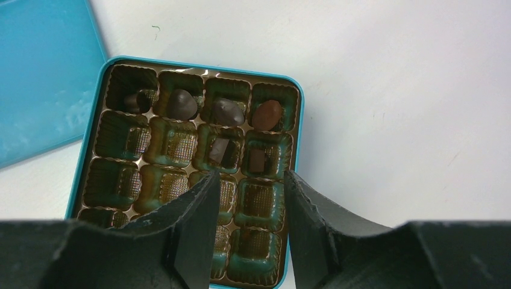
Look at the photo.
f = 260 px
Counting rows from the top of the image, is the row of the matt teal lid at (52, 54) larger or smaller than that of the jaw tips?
smaller
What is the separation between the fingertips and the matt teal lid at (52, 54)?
around 283 mm
